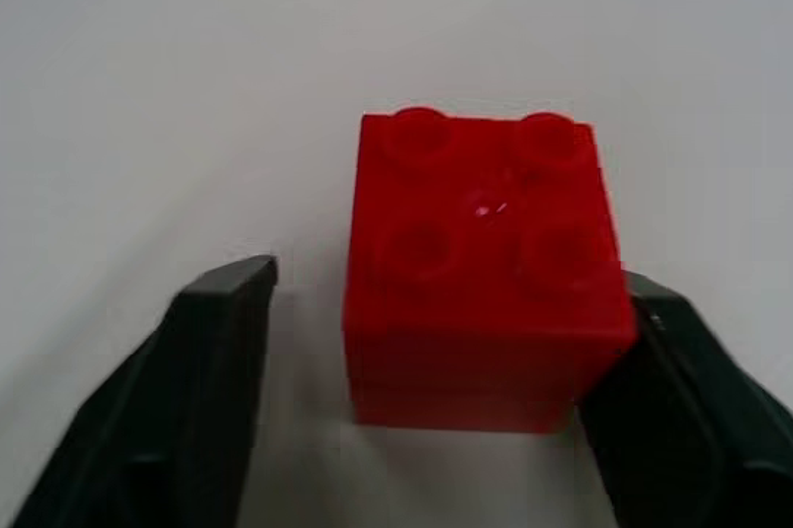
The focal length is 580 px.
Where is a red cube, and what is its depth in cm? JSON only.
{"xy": [489, 311], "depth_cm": 6.4}
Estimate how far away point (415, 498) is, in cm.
8.6
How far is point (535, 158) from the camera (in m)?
0.075
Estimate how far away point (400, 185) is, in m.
0.074
